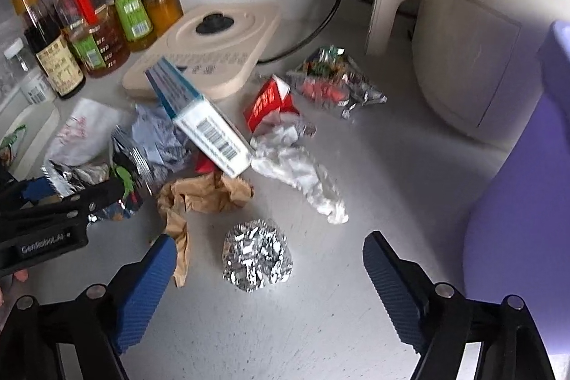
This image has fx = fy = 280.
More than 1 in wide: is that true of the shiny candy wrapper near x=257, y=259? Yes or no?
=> Yes
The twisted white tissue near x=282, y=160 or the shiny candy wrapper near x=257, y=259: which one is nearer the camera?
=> That's the shiny candy wrapper.
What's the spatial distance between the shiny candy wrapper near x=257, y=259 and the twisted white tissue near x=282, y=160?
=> Looks like 67 mm.
